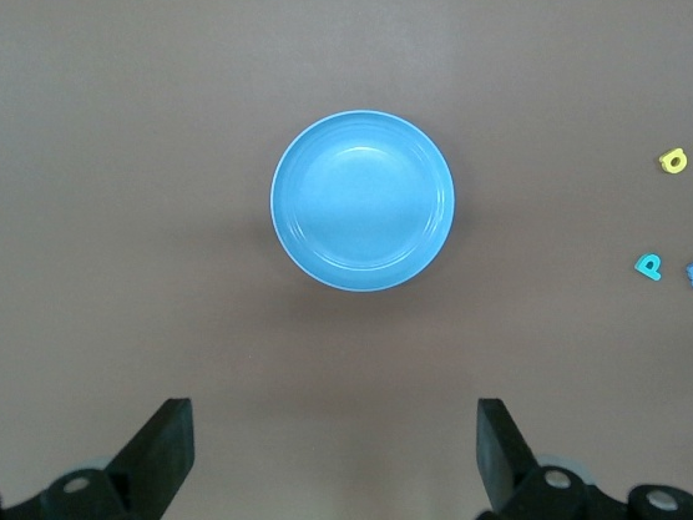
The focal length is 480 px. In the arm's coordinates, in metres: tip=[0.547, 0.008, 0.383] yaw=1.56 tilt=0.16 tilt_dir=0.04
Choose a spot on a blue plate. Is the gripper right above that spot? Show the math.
Blue plate: at (360, 186)
Spot straight below the gripper: (354, 199)
Error right in the picture ≈ 0.008 m
Error up in the picture ≈ 0.013 m
Picture right, in the arm's axes = (cos(yaw), sin(yaw)) = (cos(1.56), sin(1.56)) = (0.011, 1.000)
Picture up, in the arm's axes = (-sin(yaw), cos(yaw)) = (-1.000, 0.011)
Move = error right × picture right + error up × picture up = 0.008 × (0.011, 1.000) + 0.013 × (-1.000, 0.011) = (-0.013, 0.008) m
Goal = tip + move = (0.547, 0.008) + (-0.013, 0.008) = (0.534, 0.016) m
Distance to move = √((-0.013)² + 0.008²) = 0.015 m
Lined up (within 0.02 m)? 0.015 < 0.02, so yes
